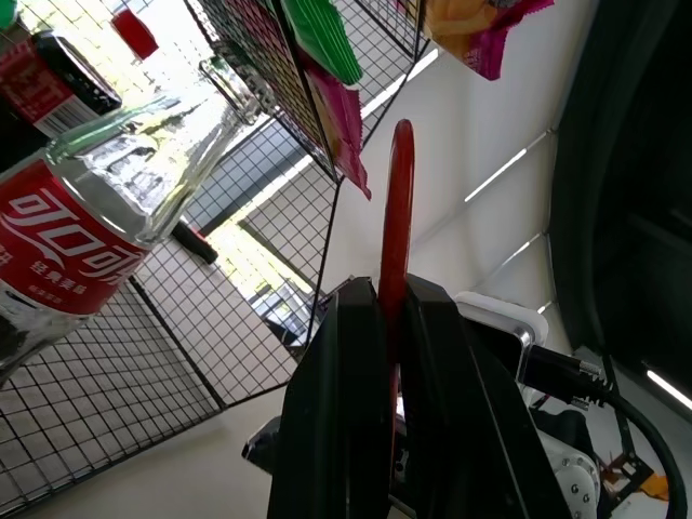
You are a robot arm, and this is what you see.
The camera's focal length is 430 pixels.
Prompt: If I drew a straight line from the spot at pixel [182, 265] to the spot at pixel [16, 353], how long would it be? Answer in millimetres.
Response: Approx. 432 mm

Prompt: If I drew a straight line from the spot at pixel [11, 479] to the spot at pixel [120, 105], how long would it be? Answer in millimetres.
Response: Approx. 222 mm

Prompt: If I drew a straight line from the spot at pixel [382, 335] to the spot at pixel [23, 248], how long would it be? Answer in millimetres.
Response: Approx. 123 mm

Prompt: Depth of the spot at pixel [382, 335] from the viewer? Answer in millimetres.
Response: Approx. 70 mm

Prompt: Looking at this photo, what's the depth of the spot at pixel [484, 387]? Answer in millimetres.
Response: Approx. 64 mm

Prompt: Guess how far the spot at pixel [11, 479] is from the lens. Answer in millimetres.
Response: Approx. 165 mm

Prompt: At what distance from the camera does the spot at pixel [182, 265] appear? Answer in millimetres.
Response: Approx. 568 mm

Prompt: What's the depth of the spot at pixel [23, 248] in this frame? Answer in millimetres.
Response: Approx. 130 mm

